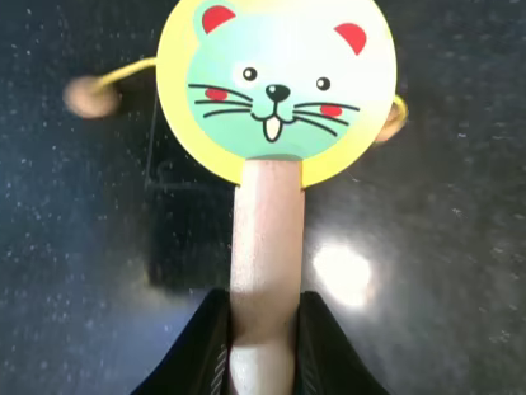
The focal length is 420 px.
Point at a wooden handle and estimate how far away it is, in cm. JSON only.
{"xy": [269, 196], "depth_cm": 8.4}
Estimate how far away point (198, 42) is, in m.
0.082
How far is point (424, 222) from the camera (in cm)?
13.7
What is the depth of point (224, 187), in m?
0.131
